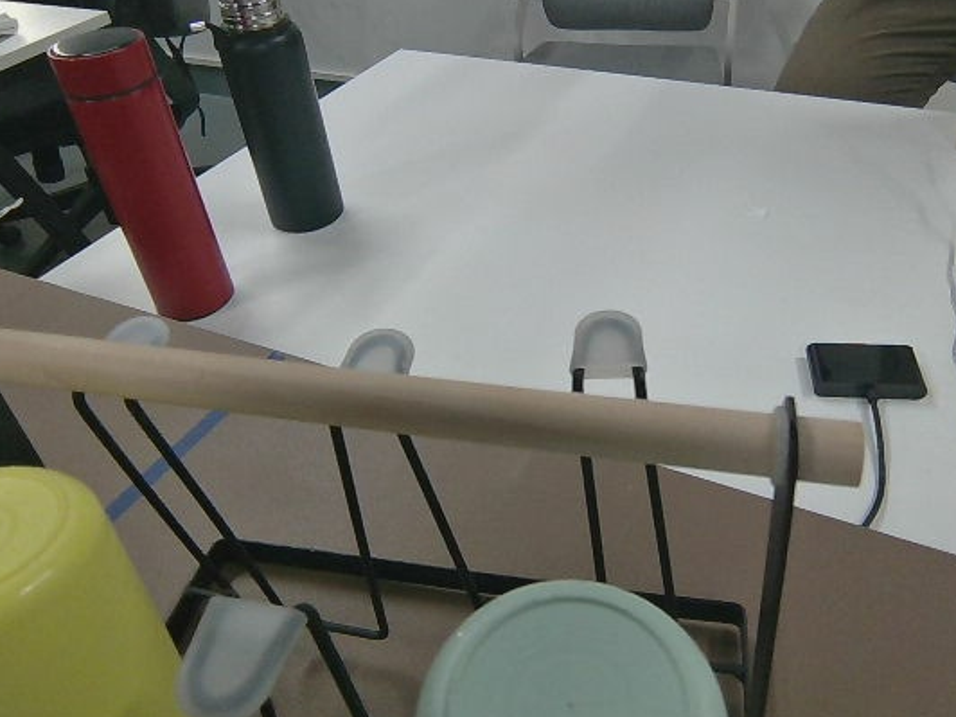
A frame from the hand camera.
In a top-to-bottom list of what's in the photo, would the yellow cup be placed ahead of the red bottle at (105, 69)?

no

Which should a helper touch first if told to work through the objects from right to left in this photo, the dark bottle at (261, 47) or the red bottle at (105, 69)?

the dark bottle

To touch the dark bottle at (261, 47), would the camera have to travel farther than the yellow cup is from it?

yes

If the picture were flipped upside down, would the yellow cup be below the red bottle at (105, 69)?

no

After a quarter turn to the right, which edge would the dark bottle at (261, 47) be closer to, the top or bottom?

top

